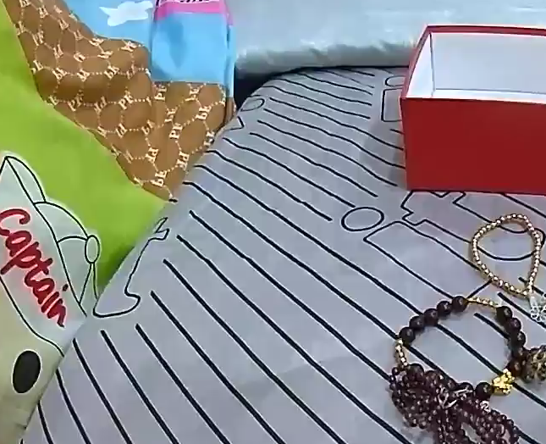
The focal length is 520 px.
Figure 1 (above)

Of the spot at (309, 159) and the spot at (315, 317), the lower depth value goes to the spot at (315, 317).
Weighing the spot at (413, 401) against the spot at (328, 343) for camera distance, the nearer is the spot at (413, 401).
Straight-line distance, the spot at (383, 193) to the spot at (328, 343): 12.9 cm.
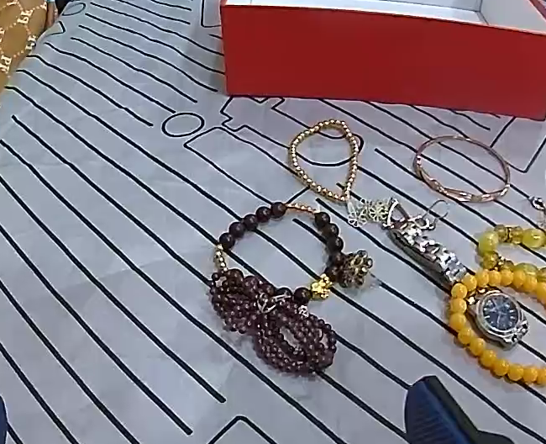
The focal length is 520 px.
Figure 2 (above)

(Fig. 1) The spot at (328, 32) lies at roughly 54.7 cm from the camera.
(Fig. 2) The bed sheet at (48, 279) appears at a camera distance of 23.5 cm.
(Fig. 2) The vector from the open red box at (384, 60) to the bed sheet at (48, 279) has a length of 23.5 cm.
